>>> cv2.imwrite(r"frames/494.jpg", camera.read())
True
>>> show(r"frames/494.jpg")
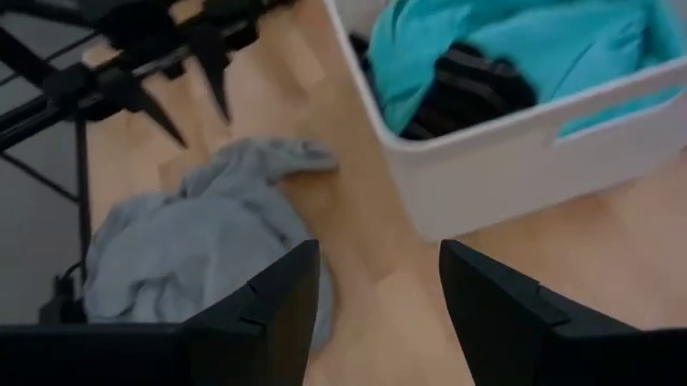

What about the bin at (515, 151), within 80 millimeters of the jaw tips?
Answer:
no
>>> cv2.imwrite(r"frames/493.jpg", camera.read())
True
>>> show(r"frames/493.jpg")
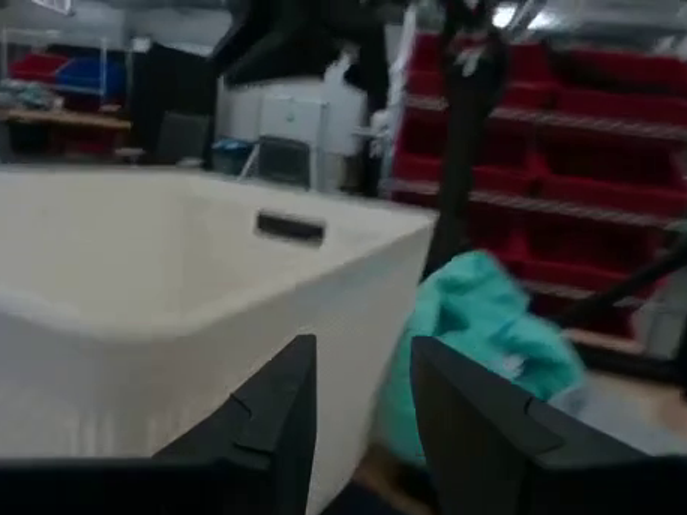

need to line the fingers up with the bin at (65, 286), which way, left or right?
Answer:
left
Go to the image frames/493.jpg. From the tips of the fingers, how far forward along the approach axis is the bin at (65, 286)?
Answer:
309 millimeters
